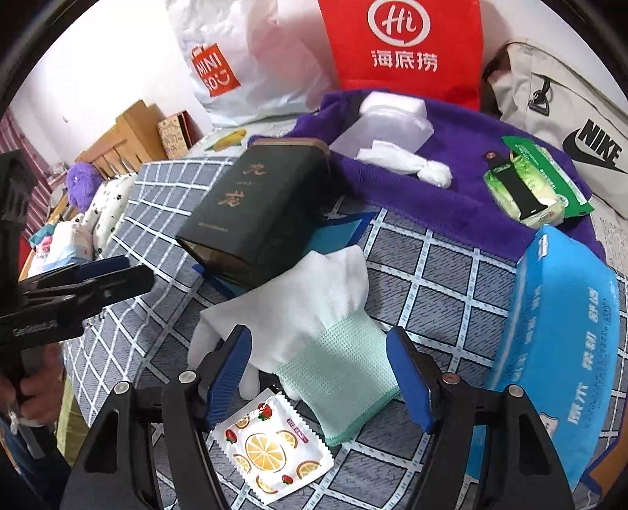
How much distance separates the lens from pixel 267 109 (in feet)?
1.069

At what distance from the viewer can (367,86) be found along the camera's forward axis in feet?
0.963

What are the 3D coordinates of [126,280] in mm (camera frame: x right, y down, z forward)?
(-117, 8, 113)

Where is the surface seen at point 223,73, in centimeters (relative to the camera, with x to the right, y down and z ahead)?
(-14.5, -29.3, 25.8)

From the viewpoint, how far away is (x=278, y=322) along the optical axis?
0.136 meters

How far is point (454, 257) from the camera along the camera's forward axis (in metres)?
0.164

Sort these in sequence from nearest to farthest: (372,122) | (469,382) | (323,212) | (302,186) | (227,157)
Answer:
(469,382), (302,186), (323,212), (372,122), (227,157)

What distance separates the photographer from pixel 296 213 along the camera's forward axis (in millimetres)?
164

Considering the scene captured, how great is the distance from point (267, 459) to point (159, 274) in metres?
0.208

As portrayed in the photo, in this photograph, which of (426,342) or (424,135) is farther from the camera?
(424,135)

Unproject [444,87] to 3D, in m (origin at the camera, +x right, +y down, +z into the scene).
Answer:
(0.175, -0.251, 0.234)

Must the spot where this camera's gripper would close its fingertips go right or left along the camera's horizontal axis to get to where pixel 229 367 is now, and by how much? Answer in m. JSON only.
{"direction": "left", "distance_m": 0.035}

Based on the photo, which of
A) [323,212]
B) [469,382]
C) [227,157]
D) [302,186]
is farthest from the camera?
[227,157]

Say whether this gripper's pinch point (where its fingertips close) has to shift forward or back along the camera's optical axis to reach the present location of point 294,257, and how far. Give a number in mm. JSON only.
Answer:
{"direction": "forward", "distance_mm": 49}

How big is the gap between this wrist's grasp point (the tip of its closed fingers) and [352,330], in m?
0.019

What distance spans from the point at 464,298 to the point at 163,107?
0.961 meters

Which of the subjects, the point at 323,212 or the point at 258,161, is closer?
the point at 258,161

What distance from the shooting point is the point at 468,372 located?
12.2 cm

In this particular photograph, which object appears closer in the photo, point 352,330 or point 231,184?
point 352,330

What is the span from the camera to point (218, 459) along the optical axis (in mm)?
118

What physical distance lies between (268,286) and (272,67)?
327 mm

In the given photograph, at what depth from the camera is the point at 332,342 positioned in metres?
0.134

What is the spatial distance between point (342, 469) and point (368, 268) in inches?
5.50

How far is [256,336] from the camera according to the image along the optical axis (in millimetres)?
135

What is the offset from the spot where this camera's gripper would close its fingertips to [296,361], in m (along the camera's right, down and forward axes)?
(-0.014, 0.018, 0.001)

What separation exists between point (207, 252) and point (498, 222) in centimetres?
20.6

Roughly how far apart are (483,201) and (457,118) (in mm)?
158
